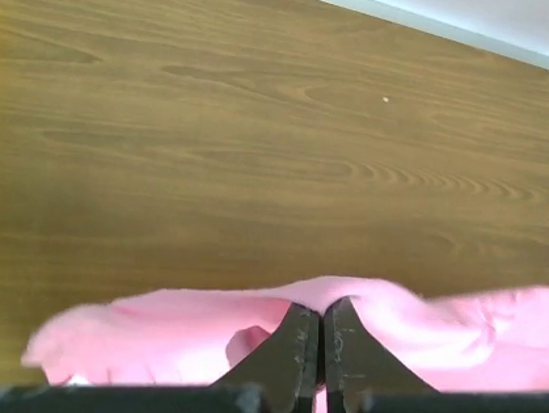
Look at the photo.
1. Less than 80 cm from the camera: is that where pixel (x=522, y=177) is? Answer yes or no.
yes
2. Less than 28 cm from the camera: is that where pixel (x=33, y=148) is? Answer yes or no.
no
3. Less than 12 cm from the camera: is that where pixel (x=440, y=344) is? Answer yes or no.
no
